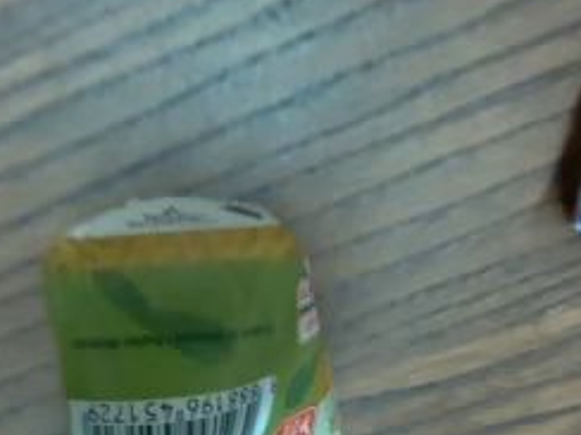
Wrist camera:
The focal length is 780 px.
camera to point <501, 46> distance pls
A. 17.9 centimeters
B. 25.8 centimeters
A. 17.9 centimeters
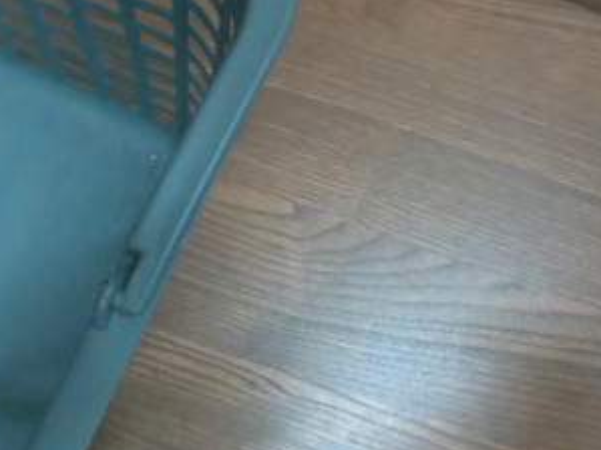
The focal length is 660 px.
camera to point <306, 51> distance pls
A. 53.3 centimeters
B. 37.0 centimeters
A. 53.3 centimeters
